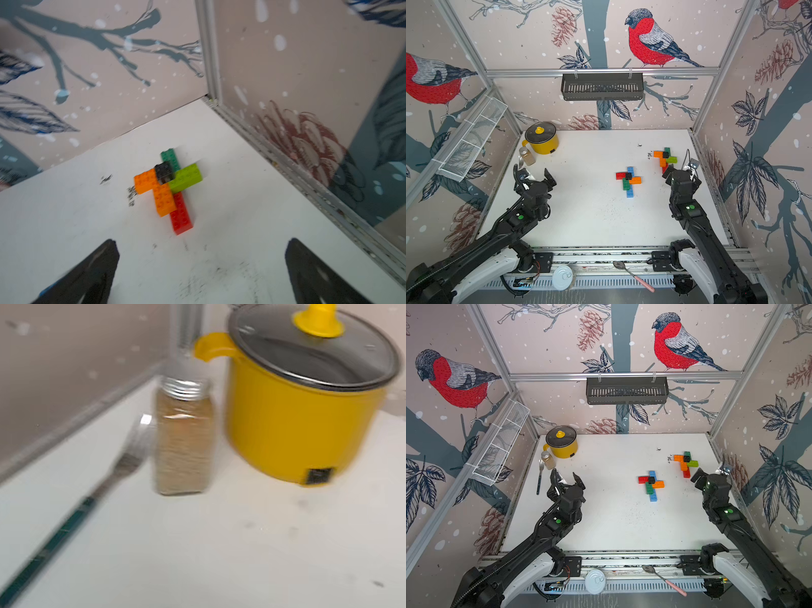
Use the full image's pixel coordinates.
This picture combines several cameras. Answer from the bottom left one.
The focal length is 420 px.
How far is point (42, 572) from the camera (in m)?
0.313
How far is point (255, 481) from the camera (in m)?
0.425
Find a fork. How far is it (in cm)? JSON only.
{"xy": [86, 505], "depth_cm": 35.8}
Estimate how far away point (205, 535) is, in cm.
36.5
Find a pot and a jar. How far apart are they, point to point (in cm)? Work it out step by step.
Pot: pixel (298, 403), depth ≈ 36.3 cm
Jar: pixel (185, 435), depth ≈ 34.6 cm
Offset in the image plane ≈ 9.9 cm
Depth offset = 36.3 - 34.6 = 1.7 cm
Straight-line distance = sqrt(offset in the image plane^2 + depth offset^2) = sqrt(9.9^2 + 1.7^2) = 10.0 cm
